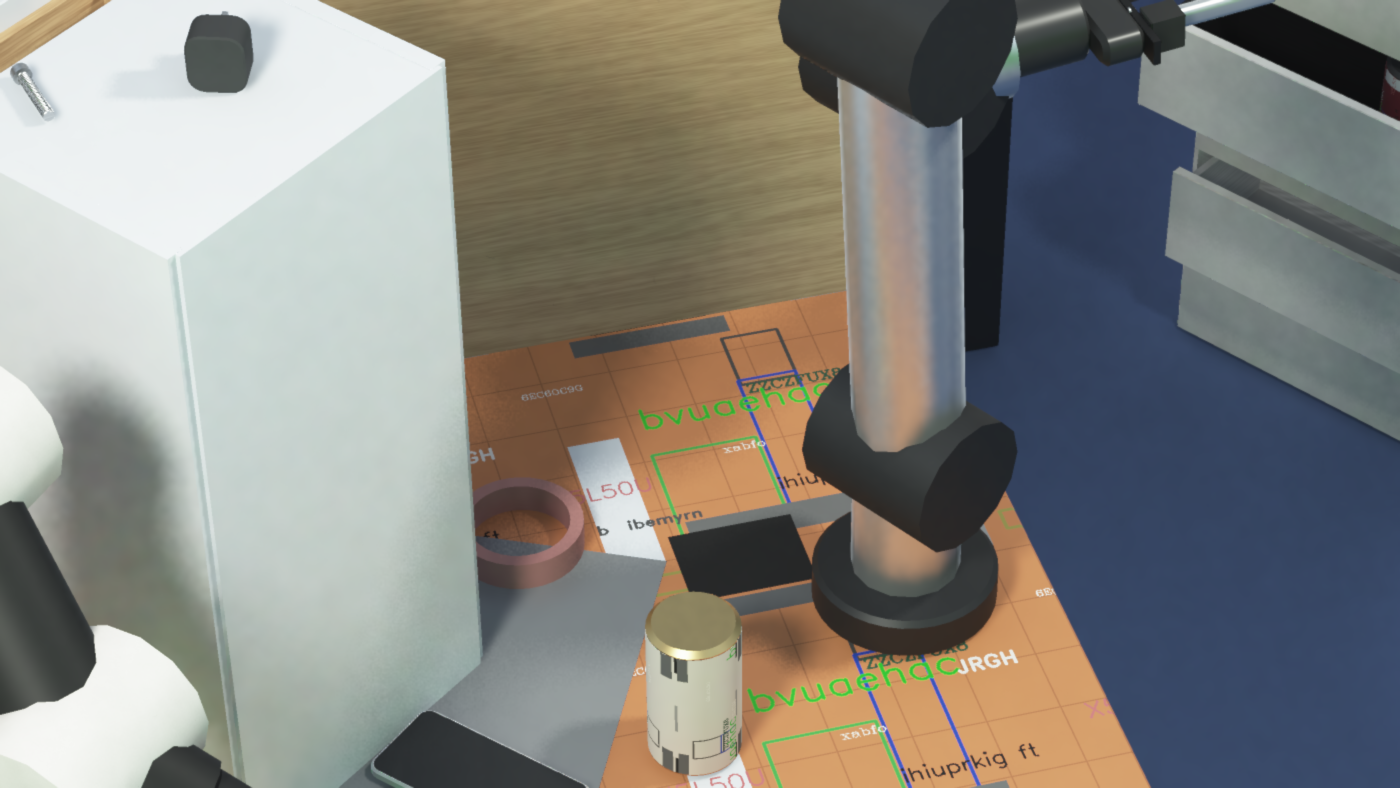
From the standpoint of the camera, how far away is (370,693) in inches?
102.11

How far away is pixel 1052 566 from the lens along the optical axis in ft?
13.05

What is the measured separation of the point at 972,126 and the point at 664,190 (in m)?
0.49

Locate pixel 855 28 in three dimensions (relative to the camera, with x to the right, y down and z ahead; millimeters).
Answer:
(97, -229, 2350)

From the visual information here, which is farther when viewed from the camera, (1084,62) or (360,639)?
(1084,62)

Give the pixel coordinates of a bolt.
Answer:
[31,89]

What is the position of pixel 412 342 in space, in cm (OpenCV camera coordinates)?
(-18.8, -3.4, 245.7)

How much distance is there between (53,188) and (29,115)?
0.257 ft

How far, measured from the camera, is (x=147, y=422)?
7.631 ft

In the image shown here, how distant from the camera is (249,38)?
2.33 metres

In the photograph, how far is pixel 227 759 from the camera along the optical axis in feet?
8.18

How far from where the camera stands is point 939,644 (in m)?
2.70

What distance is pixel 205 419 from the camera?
7.554 feet

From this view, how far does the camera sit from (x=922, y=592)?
8.858ft

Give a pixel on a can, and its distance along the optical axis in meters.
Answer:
[694,683], 2.552 meters

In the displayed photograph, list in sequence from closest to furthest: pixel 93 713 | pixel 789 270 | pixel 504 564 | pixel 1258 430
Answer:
pixel 93 713
pixel 504 564
pixel 789 270
pixel 1258 430

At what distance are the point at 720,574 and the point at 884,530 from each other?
16.1 cm

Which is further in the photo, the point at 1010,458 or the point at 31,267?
the point at 1010,458

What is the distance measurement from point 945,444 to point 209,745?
0.54m
